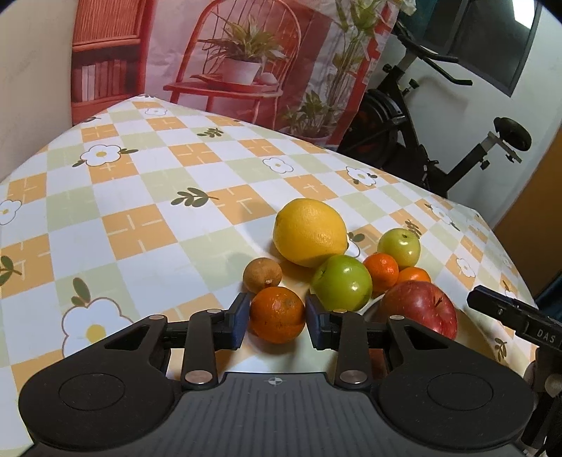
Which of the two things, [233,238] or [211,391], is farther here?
[233,238]

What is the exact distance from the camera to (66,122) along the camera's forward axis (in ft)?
1.68

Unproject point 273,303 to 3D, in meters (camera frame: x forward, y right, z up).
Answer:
(0.146, -0.001, -0.037)

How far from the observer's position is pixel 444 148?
3.968 feet

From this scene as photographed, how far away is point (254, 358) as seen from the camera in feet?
0.53

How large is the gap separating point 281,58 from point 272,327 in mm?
944

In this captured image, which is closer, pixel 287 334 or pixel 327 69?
pixel 287 334

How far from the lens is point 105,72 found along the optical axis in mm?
478

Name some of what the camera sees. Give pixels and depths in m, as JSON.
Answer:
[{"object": "smaller green apple", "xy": [399, 247], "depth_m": 0.243}, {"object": "red apple", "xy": [418, 309], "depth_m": 0.152}, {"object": "small brown fruit", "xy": [262, 275], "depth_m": 0.185}, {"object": "checked counter", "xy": [148, 225], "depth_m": 0.215}, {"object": "large lemon", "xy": [310, 232], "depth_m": 0.202}, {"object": "big green apple", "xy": [341, 282], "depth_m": 0.182}]

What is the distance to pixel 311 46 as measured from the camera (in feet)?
2.63

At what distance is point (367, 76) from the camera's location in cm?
107.4

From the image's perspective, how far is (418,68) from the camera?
116.7cm

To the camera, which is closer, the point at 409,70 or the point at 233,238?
the point at 233,238

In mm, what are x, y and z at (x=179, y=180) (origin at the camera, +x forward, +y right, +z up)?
(274, -107, 64)

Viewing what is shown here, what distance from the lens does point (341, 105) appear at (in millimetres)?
1136

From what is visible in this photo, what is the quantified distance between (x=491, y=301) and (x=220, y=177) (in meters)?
0.32

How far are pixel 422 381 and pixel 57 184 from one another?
33.2 centimetres

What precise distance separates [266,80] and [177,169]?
2.397 ft
